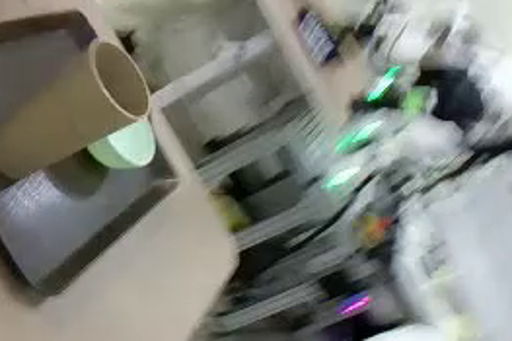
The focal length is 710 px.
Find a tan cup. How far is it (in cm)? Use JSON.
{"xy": [100, 92], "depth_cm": 61.5}
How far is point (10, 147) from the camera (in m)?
0.677
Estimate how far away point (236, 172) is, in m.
2.841
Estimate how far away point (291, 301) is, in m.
2.595
